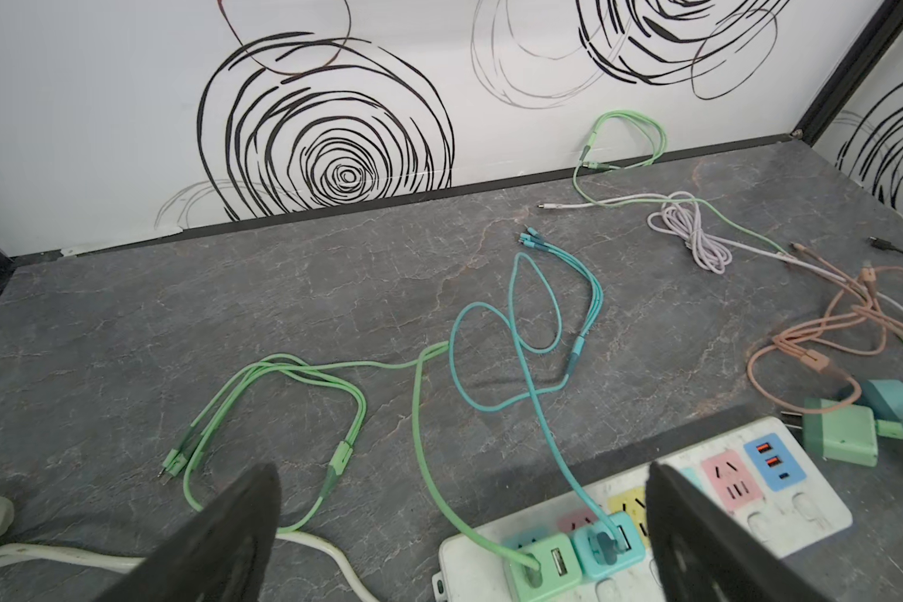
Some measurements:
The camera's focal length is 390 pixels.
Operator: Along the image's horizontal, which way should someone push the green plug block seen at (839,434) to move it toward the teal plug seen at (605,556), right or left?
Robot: Left
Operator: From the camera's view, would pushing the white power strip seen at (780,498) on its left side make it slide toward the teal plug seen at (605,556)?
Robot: No
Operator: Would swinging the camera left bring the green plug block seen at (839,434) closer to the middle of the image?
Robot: No
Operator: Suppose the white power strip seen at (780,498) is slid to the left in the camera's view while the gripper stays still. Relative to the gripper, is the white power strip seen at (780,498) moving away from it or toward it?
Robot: Toward it
